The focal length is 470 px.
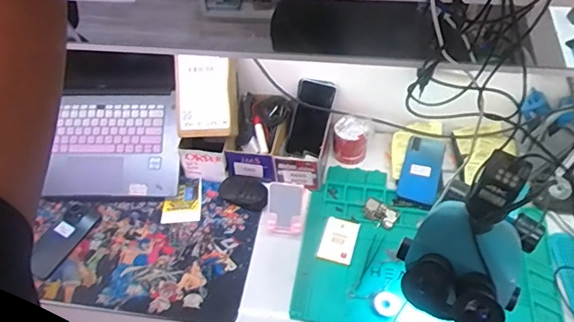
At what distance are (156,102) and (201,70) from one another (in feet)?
0.50

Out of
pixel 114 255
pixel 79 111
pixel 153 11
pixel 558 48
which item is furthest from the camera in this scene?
pixel 558 48

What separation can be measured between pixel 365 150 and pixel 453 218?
0.50 m

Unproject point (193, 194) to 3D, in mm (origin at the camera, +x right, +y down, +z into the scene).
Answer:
(-198, 71, 1000)

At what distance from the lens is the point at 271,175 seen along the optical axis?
97.2 centimetres

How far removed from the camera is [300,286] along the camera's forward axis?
2.801ft

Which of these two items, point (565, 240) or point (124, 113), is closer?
point (565, 240)

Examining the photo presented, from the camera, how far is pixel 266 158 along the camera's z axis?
0.95m

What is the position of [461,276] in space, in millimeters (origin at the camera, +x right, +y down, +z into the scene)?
(202, 134, 545)

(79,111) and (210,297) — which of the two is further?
(79,111)

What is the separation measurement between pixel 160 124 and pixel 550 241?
80.9 cm

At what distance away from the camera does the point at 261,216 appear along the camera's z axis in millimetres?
940

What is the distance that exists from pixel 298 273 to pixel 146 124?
46.0 cm

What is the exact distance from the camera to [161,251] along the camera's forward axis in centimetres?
91.4

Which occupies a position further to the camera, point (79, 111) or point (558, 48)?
point (558, 48)

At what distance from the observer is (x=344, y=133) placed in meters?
0.98

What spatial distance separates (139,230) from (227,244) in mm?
186

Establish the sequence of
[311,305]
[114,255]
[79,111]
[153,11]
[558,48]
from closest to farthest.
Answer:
[153,11] → [311,305] → [114,255] → [79,111] → [558,48]

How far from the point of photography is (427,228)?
1.857 feet

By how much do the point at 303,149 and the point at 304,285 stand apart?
11.92 inches

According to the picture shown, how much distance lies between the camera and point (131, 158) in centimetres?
100.5

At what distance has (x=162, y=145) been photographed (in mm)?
1003

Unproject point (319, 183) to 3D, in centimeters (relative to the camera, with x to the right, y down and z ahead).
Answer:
(6.7, 4.7, 99.1)
